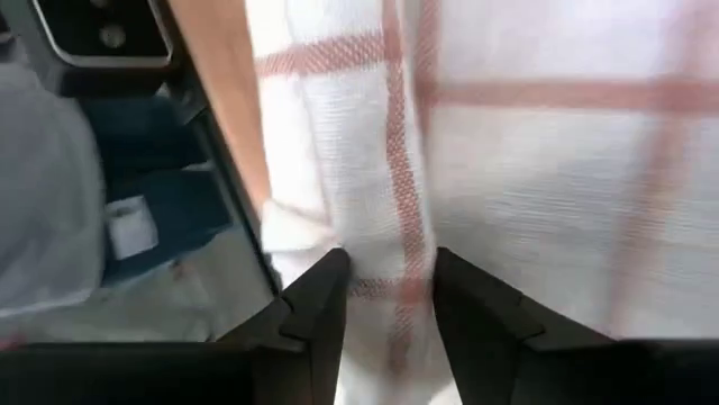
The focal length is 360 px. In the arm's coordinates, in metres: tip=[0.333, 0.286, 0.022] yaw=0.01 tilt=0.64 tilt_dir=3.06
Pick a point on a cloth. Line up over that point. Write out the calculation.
Cloth: at (490, 127)
Where the gripper would land: (393, 266)
Error right in the image ≈ 0.018 m
Error up in the image ≈ 0.040 m
Image right, in the arm's axes = (cos(yaw), sin(yaw)) = (cos(0.01), sin(0.01)) = (1.000, 0.010)
Image up, in the arm's axes = (-sin(yaw), cos(yaw)) = (-0.010, 1.000)
Move = error right × image right + error up × image up = 0.018 × (1.000, 0.010) + 0.040 × (-0.010, 1.000) = (0.018, 0.040) m
Goal = tip + move = (0.333, 0.286) + (0.018, 0.040) = (0.351, 0.326) m
Length of the move = √(0.018² + 0.040²) = 0.044 m
Already lined up (within 0.02 m)? 0.044 ≥ 0.02, so no
